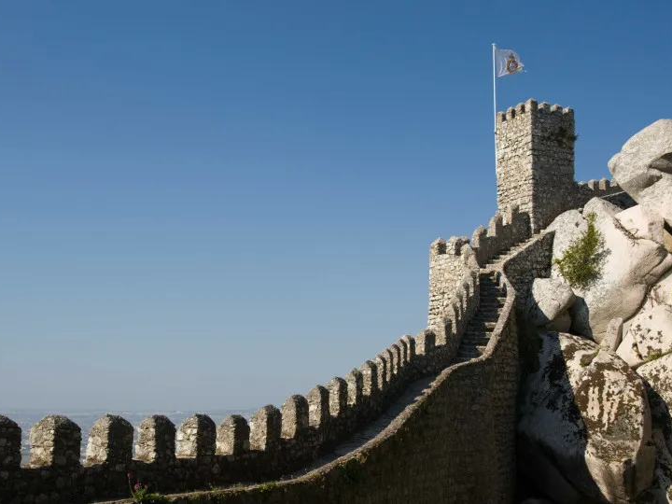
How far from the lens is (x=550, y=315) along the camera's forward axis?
2407 centimetres

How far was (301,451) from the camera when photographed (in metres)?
13.1

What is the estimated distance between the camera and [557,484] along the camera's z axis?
67.5ft

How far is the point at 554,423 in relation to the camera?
823 inches

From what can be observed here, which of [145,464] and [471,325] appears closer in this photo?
[145,464]

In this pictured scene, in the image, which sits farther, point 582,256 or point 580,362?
point 582,256

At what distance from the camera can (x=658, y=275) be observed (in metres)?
24.7

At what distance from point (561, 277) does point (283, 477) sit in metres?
15.8

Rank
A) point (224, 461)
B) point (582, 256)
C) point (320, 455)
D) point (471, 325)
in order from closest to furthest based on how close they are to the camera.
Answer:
1. point (224, 461)
2. point (320, 455)
3. point (471, 325)
4. point (582, 256)

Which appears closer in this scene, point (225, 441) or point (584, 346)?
point (225, 441)

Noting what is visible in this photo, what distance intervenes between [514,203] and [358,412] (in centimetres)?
1517

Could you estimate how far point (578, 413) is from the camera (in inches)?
814

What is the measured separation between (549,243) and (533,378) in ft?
20.1

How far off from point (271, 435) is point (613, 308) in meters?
15.3

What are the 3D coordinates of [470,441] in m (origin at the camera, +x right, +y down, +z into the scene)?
(2.91, 4.08, 18.05)

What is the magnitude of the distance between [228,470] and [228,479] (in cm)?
11

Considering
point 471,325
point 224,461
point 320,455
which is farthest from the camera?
point 471,325

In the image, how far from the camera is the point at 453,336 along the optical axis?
20.1m

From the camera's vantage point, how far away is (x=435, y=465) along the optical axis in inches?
629

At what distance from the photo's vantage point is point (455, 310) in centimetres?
2063

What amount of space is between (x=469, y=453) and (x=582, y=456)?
12.0 feet

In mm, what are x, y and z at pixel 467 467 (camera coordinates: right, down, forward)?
(2802, 4600, 17856)

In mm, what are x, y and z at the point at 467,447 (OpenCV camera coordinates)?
(2794, 4170, 17809)
